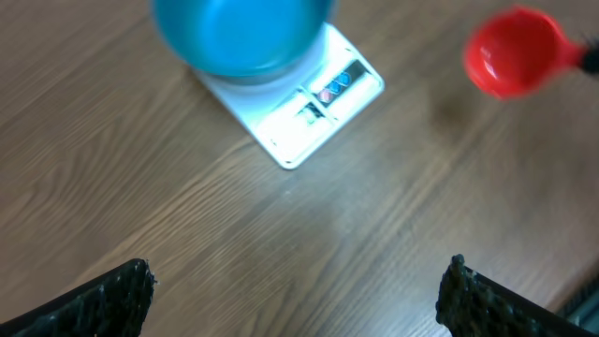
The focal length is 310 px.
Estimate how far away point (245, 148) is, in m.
0.359
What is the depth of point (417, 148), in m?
0.354
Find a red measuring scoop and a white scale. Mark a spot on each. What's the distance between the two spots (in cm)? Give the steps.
Red measuring scoop: at (520, 51), depth ~ 24.2 cm
White scale: at (292, 110), depth ~ 34.2 cm
Gap in the image plane ~ 18.8 cm
Depth gap = 34.2 - 24.2 = 10.0 cm
Total distance = sqrt(gap in the image plane**2 + depth gap**2) = sqrt(18.8**2 + 10.0**2) = 21.3 cm
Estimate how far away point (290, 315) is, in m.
0.334
